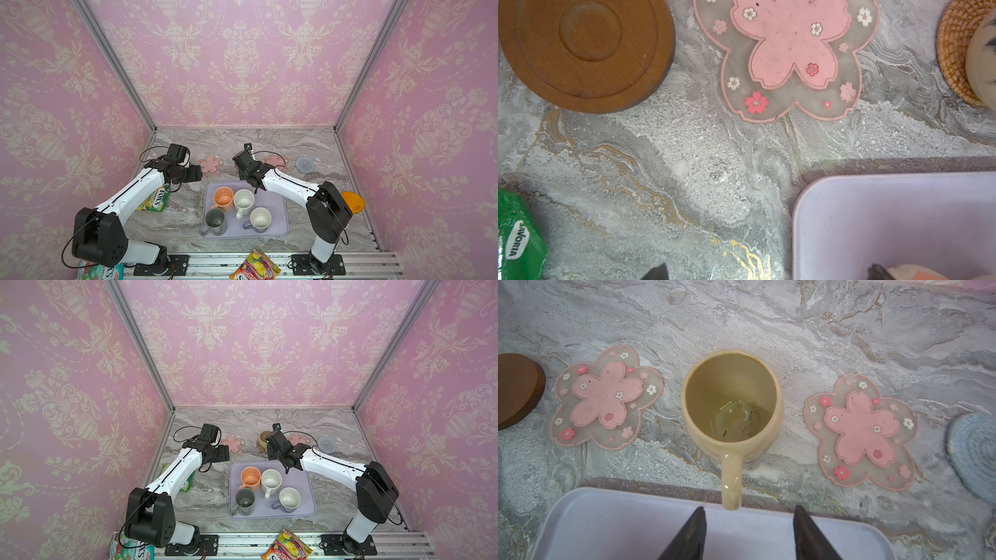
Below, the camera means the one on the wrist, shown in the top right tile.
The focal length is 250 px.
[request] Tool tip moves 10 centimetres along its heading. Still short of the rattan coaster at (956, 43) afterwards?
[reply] yes
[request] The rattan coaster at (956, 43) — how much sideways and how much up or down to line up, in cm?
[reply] right by 17.5 centimetres, then up by 5.7 centimetres
